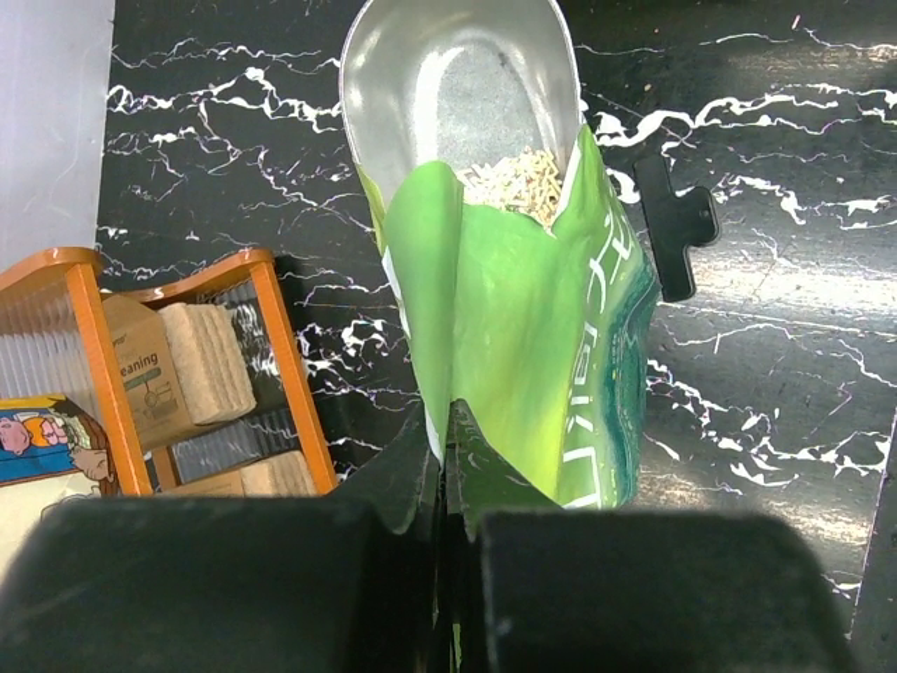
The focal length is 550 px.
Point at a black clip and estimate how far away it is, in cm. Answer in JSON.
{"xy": [683, 223], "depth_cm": 36.8}
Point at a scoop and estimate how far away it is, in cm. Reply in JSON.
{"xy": [463, 83], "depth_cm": 19.3}
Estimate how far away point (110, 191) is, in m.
0.555
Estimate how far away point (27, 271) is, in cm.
34.5
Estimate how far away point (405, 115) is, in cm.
19.6
